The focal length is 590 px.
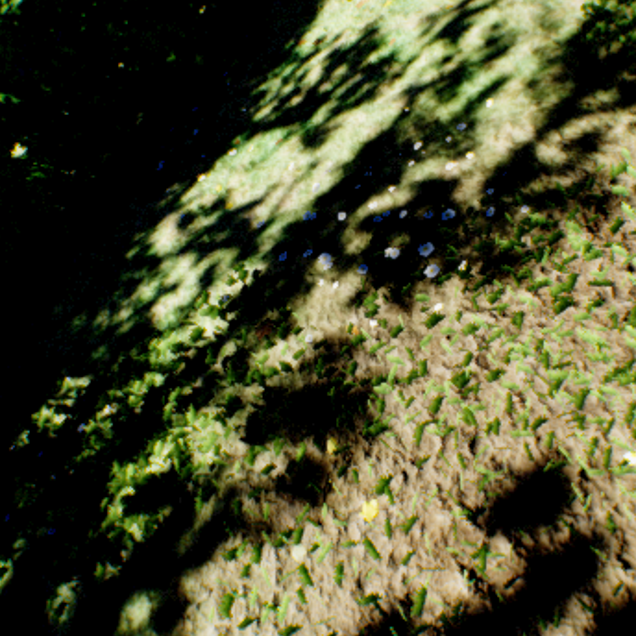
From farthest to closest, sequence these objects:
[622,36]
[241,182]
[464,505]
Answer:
[241,182]
[622,36]
[464,505]

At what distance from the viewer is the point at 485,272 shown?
3293 mm

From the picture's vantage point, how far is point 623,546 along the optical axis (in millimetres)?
2358

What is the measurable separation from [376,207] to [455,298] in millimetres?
1091

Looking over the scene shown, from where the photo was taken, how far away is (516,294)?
3.12 m

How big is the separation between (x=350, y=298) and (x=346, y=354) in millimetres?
405

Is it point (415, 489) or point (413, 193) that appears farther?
point (413, 193)

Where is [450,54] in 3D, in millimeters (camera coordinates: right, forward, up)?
(1080, 4559, 2141)

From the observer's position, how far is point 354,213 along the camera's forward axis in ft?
13.8

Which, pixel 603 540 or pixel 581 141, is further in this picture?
pixel 581 141

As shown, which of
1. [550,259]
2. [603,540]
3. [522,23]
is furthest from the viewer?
[522,23]

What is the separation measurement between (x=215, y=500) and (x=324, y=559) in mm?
819

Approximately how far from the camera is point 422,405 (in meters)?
3.04

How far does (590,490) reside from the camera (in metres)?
2.51

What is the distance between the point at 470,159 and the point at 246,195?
6.92 feet

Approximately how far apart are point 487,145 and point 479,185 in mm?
360

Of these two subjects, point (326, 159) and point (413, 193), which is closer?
point (413, 193)

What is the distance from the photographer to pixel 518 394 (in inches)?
113

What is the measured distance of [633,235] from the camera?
2.91 metres

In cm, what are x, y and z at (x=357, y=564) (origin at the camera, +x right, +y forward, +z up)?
(20, 295, -117)

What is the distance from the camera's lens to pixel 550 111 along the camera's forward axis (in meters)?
3.67

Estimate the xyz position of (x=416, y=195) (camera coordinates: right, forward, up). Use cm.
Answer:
(69, 394, 85)

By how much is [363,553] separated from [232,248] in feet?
8.89
